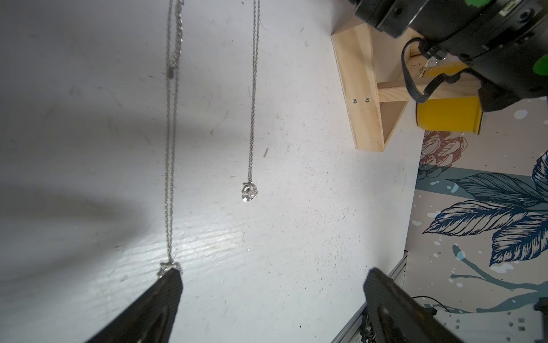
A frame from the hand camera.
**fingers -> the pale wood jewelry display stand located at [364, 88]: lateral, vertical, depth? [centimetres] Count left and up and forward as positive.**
(-10.4, 6.4, 17.1)

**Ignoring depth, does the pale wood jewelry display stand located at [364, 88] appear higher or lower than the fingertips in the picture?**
higher

